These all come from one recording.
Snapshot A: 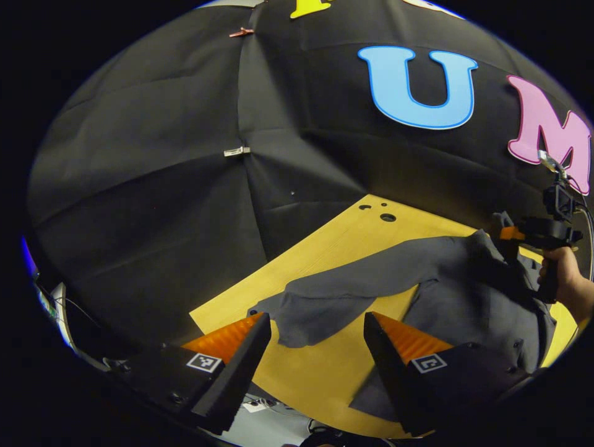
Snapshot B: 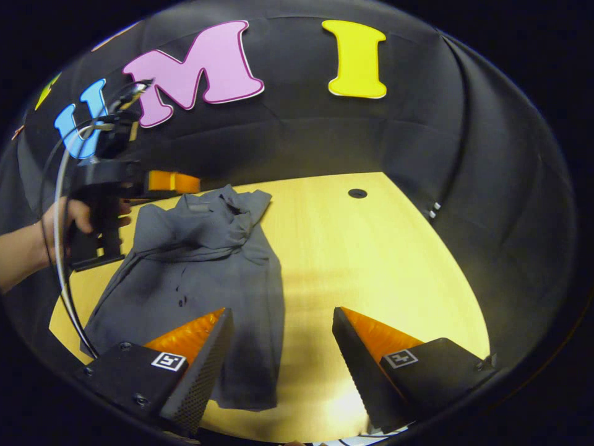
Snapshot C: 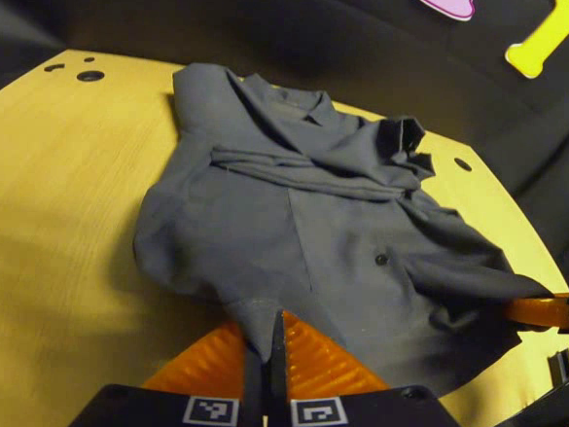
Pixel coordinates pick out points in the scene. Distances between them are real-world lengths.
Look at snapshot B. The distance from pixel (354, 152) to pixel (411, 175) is 27.1 centimeters.
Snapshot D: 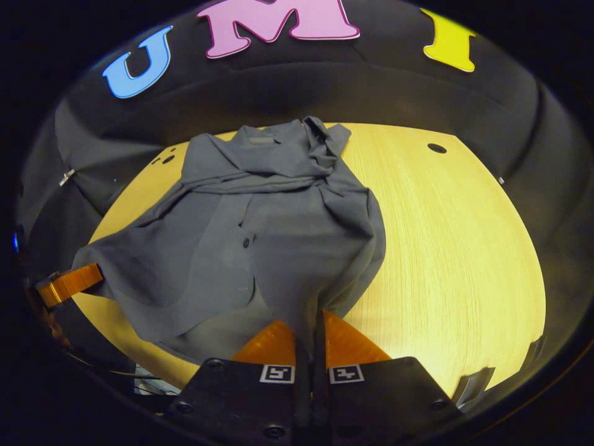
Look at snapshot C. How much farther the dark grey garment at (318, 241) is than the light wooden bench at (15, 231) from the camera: 12.2 centimeters.
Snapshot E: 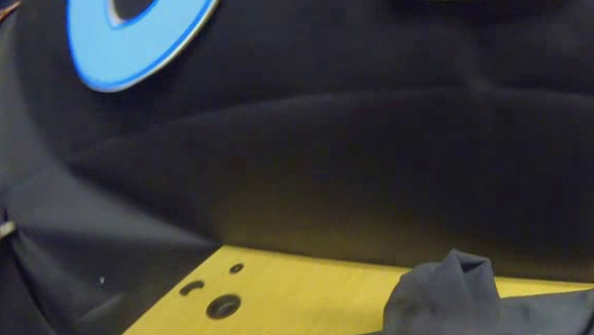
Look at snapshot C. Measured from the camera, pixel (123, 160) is 33.2 centimeters away.
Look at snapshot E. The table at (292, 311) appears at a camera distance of 37.9 centimeters.
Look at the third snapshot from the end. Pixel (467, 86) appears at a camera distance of 58.4 centimeters.
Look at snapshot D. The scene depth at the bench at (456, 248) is 23.0 centimeters.
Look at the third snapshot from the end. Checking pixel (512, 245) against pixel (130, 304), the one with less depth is pixel (130, 304).
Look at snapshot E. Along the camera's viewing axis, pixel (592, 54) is 15.7 centimeters out.
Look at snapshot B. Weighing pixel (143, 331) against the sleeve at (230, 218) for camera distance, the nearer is pixel (143, 331).
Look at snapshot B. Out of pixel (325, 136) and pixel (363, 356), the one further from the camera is pixel (325, 136).
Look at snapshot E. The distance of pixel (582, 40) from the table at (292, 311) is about 43.1 centimeters.
